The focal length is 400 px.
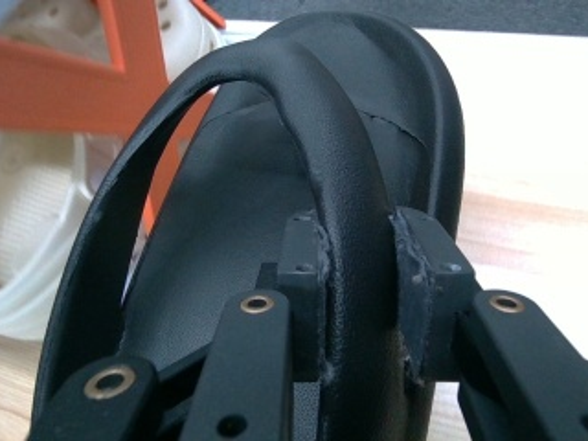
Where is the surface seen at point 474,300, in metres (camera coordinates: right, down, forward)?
(0.033, 0.015, 0.070)

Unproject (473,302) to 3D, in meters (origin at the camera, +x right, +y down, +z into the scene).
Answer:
(0.033, 0.015, 0.070)

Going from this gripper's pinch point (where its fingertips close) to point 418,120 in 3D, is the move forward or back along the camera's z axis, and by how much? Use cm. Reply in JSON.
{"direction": "forward", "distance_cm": 4.8}

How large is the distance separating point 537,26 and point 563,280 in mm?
1205

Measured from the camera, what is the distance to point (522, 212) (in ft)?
0.748

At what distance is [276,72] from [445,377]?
94 mm

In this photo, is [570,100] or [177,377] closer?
[177,377]

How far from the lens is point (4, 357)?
0.895ft

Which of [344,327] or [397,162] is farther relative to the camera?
[397,162]

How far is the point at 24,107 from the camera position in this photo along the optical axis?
0.505ft

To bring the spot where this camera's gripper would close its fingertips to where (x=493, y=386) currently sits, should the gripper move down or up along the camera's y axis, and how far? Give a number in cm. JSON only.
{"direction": "down", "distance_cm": 1.8}

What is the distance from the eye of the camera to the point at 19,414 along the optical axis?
0.252 m

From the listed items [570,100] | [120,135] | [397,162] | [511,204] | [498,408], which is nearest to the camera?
[498,408]

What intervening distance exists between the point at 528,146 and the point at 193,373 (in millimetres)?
256

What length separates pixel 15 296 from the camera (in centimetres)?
21.4

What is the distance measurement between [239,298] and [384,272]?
34 millimetres

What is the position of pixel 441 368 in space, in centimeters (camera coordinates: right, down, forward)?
(2.9, 2.9, 7.7)

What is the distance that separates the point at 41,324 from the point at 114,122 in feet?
0.403

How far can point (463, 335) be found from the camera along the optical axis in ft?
0.230

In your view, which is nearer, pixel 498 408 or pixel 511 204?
pixel 498 408

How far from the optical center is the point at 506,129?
0.256m

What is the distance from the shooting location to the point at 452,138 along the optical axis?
0.150 metres

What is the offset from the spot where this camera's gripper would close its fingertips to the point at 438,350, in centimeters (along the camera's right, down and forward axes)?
(1.0, 1.7, -3.6)

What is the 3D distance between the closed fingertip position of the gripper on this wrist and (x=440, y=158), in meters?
0.058

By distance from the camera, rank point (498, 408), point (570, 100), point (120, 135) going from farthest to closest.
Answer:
point (570, 100), point (120, 135), point (498, 408)

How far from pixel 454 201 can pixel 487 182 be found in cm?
12.1

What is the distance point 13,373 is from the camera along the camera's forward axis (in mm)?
266
